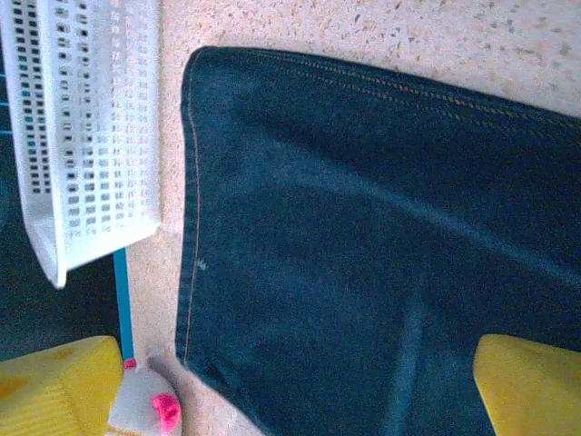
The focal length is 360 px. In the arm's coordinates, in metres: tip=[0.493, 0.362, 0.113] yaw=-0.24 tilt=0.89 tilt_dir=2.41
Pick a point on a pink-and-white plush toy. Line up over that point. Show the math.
Pink-and-white plush toy: pixel (146, 410)
Going straight down, the gripper lands at: (448, 288)
Error right in the picture ≈ -0.288 m
Error up in the picture ≈ -0.179 m
Picture right, in the arm's axes = (cos(yaw), sin(yaw)) = (cos(-0.24), sin(-0.24)) = (0.971, -0.238)
Picture up, in the arm's axes = (-sin(yaw), cos(yaw)) = (0.238, 0.971)
Move = error right × picture right + error up × picture up = -0.288 × (0.971, -0.238) + (-0.179) × (0.238, 0.971) = (-0.322, -0.105) m
New position = tip + move = (0.493, 0.362) + (-0.322, -0.105) = (0.171, 0.257) m
Length of the move = √((-0.322)² + (-0.105)²) = 0.339 m
Already lined up (within 0.02 m)? 0.339 ≥ 0.02, so no
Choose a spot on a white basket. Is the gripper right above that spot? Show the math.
White basket: pixel (83, 136)
Going straight down, the gripper lands at: (448, 288)
Error right in the picture ≈ -0.266 m
Error up in the picture ≈ 0.089 m
Picture right, in the arm's axes = (cos(yaw), sin(yaw)) = (cos(-0.24), sin(-0.24)) = (0.971, -0.238)
Picture up, in the arm's axes = (-sin(yaw), cos(yaw)) = (0.238, 0.971)
Move = error right × picture right + error up × picture up = -0.266 × (0.971, -0.238) + 0.089 × (0.238, 0.971) = (-0.237, 0.150) m
New position = tip + move = (0.493, 0.362) + (-0.237, 0.150) = (0.256, 0.512) m
Length of the move = √((-0.237)² + 0.150²) = 0.280 m
Lined up (within 0.02 m)? 0.280 ≥ 0.02, so no
